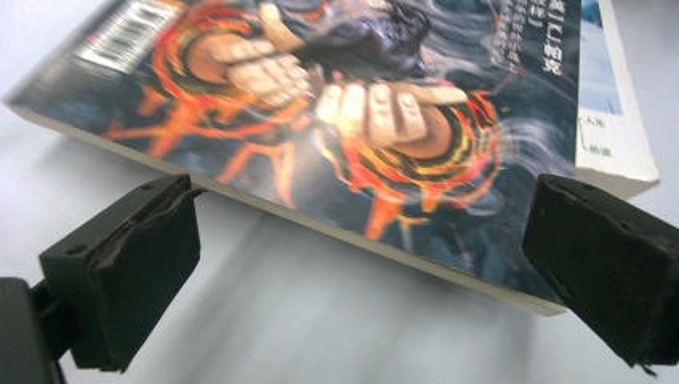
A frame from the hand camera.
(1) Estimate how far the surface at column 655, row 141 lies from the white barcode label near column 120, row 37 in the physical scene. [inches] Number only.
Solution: 9.1
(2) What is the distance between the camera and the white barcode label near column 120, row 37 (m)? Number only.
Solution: 0.114
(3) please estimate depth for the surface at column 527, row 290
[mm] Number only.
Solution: 90
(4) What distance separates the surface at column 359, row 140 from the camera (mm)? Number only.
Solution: 105
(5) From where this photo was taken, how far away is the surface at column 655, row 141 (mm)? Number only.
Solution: 164
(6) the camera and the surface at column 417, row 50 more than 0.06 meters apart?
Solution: Yes
